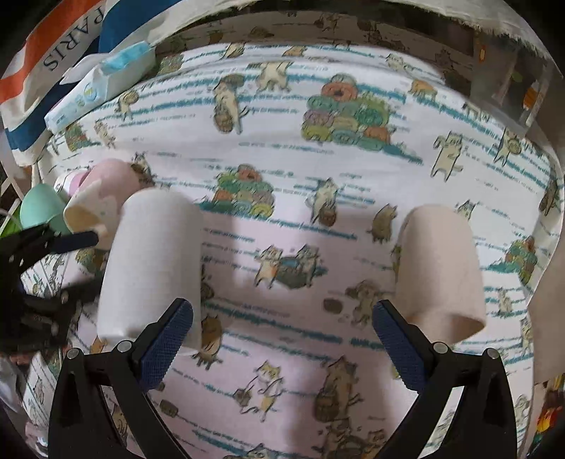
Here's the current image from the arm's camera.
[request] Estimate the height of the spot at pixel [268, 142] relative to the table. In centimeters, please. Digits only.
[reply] 8.0
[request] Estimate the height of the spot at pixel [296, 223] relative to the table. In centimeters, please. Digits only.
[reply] 0.0
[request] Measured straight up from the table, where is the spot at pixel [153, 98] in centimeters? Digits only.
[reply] 13.8
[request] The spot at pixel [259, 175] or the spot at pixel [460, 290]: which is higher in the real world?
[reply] spot at pixel [460, 290]
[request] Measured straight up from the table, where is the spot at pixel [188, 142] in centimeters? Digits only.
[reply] 8.0
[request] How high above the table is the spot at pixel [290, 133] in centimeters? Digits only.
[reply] 9.1
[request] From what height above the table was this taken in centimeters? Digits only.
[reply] 17.0
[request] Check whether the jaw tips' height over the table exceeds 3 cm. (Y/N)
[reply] Y
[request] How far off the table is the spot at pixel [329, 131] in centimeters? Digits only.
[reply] 9.7
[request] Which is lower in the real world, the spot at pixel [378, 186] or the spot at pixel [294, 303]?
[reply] spot at pixel [294, 303]
